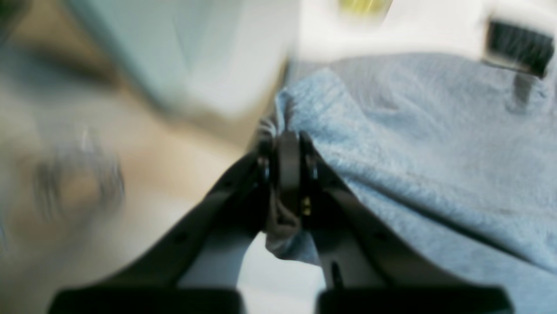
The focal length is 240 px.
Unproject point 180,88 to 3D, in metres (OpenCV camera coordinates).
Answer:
(-0.147, -0.103, 0.340)

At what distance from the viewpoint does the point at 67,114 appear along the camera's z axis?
0.329 meters

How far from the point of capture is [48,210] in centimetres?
28.2

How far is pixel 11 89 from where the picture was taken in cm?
34.2

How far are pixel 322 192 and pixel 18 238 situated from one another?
1.251 ft

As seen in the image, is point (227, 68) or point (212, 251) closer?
point (212, 251)

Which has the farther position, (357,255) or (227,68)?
(227,68)

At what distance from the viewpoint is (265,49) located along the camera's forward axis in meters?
0.362

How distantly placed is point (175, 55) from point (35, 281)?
0.315 m

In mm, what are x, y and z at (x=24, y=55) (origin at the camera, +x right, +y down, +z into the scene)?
(-411, -166, 367)

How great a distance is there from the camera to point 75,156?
309 millimetres

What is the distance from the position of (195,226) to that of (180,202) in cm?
23.9

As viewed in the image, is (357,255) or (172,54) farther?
(172,54)

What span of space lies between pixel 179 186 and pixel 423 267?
0.285 m

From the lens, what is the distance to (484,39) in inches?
14.53

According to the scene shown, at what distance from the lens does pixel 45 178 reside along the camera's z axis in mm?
296

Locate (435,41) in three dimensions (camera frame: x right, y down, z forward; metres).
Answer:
(0.243, -0.188, 0.373)

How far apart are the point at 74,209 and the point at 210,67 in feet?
0.830

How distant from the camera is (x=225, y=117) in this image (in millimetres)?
320

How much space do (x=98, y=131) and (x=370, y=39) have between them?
0.421 m

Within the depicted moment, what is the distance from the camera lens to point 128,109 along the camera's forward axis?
1.086 ft
